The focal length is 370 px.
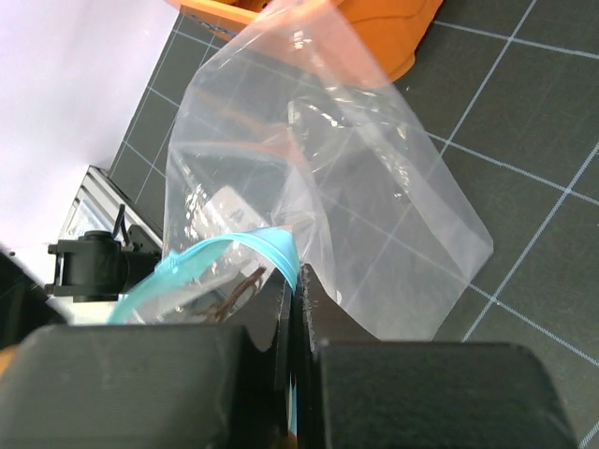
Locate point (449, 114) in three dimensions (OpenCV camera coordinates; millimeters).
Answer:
(146, -108, 359)

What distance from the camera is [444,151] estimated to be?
35.7 centimetres

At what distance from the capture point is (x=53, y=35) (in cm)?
56.4

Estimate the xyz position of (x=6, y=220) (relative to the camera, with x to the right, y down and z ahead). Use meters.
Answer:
(-0.541, -0.007, 0.665)

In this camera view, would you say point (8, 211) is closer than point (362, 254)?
No

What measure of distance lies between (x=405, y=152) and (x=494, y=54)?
123 millimetres

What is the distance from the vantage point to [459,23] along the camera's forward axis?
0.36 m

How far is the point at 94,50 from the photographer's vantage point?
61.0 cm

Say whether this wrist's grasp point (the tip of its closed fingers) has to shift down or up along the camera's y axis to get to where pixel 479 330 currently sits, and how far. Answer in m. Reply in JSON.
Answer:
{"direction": "down", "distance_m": 0.076}

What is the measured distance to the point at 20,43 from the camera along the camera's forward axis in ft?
1.78

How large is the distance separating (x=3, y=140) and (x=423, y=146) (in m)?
0.66

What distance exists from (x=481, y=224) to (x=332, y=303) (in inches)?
11.04

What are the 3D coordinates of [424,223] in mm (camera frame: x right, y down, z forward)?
(118, -1, 350)

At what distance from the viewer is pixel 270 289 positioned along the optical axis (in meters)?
0.11

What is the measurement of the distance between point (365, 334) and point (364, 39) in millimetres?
307

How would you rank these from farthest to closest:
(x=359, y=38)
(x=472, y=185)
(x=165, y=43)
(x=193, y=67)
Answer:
(x=165, y=43)
(x=193, y=67)
(x=472, y=185)
(x=359, y=38)

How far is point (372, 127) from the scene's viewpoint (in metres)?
0.35

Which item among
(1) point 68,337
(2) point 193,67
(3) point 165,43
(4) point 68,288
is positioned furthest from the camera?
(3) point 165,43

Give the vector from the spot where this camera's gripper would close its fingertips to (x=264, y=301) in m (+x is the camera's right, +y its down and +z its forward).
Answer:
(-0.007, 0.002, -0.053)

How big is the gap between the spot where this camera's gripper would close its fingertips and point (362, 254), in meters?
0.21

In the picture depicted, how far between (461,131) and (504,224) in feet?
0.32

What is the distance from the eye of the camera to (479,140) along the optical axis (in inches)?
13.41

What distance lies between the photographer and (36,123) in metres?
0.61

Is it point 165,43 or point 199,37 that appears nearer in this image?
point 199,37

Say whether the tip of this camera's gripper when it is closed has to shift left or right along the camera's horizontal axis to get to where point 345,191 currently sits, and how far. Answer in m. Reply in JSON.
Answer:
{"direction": "right", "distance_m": 0.047}

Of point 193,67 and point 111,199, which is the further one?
point 111,199

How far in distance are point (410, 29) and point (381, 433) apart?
0.37 meters
